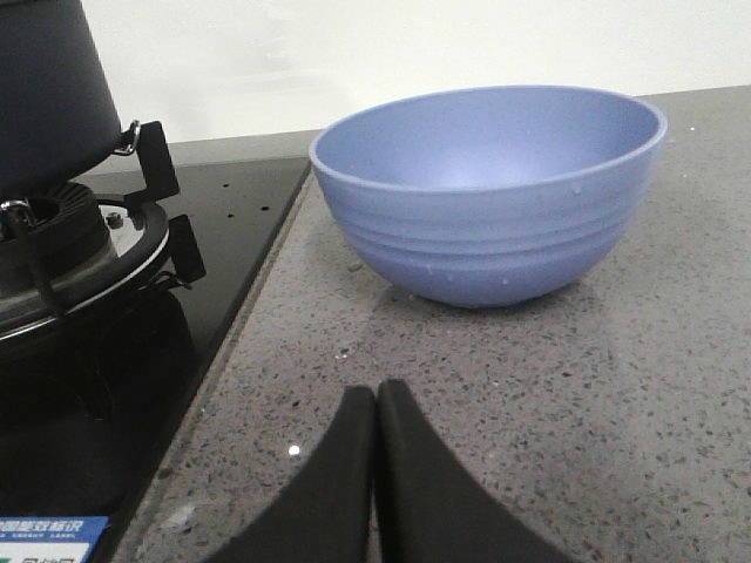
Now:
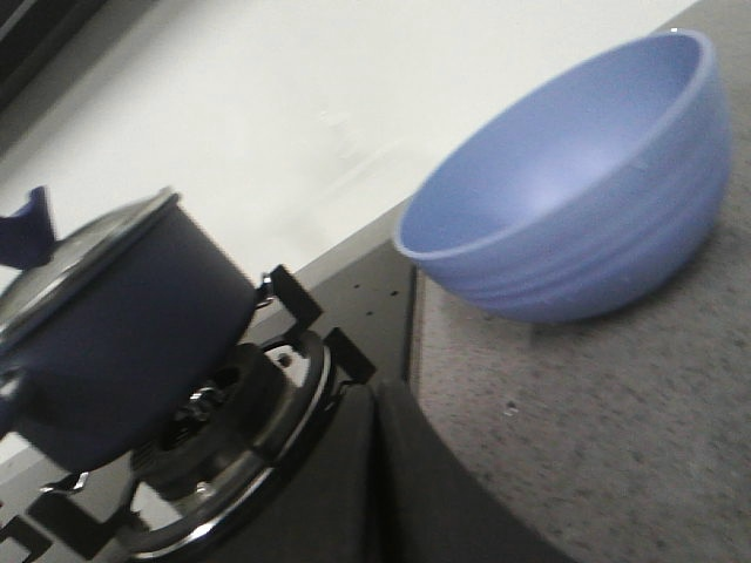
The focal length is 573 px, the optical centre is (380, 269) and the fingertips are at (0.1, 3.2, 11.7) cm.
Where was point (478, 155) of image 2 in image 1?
[414, 116]
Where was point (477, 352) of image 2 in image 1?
[328, 294]
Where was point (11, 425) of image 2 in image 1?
out of view
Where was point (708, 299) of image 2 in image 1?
[553, 331]
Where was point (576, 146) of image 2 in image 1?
[501, 155]
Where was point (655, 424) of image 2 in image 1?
[470, 412]
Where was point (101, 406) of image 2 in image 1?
out of view
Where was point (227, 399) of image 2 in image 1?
[36, 227]
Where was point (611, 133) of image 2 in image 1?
[536, 160]
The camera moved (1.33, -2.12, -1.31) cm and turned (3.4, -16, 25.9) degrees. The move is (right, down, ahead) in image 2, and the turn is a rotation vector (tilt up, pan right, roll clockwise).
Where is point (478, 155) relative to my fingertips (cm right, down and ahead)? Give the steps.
Match in image 1: (414, 116)
Lens distortion: small
Without the rotation = (414, 116) rotated by (-3.4, 16, -25.9) degrees = (508, 110)
Shift in y = 110 - 155 = -45 px
Pixels from centre = 110 - 269 = -159 px
Depth = (focal length * move down - pixels from centre * move ahead) / shift = (573 * (-2.12) - (-159) * (-1.31)) / (-45) = (-1214.76 - 208.29) / (-45) = -1423.05 / (-45) = 31.6 cm
Right of the camera = (x - centre x) * depth / focal length = (478 - 380) * 31.6 / 573 = 5.4 cm
Down from the camera = (y - centre y) * depth / focal length = (155 - 269) * 31.6 / 573 = -6.3 cm
Offset = (right, down, depth) - fingertips = (5.4, -6.3, 31.6) - (0.1, 3.2, 11.7) = (5.3, -9.5, 19.9) cm
Would closing now pinch that exact spot? no
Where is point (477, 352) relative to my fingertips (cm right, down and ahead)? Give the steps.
Match in image 1: (328, 294)
Lens distortion: small
Without the rotation = (328, 294) rotated by (-3.4, 16, -25.9) degrees = (509, 312)
Shift in y = 312 - 352 = -40 px
Pixels from centre = 312 - 269 = 43 px
Depth = (focal length * move down - pixels from centre * move ahead) / shift = (573 * (-2.12) - 43 * (-1.31)) / (-40) = (-1214.76 - (-56.33)) / (-40) = -1158.43 / (-40) = 29.0 cm
Right of the camera = (x - centre x) * depth / focal length = (477 - 380) * 29.0 / 573 = 4.9 cm
Down from the camera = (y - centre y) * depth / focal length = (352 - 269) * 29.0 / 573 = 4.2 cm
Offset = (right, down, depth) - fingertips = (4.9, 4.2, 29.0) - (0.1, 3.2, 11.7) = (4.8, 1.0, 17.3) cm
Would closing now pinch that exact spot? no
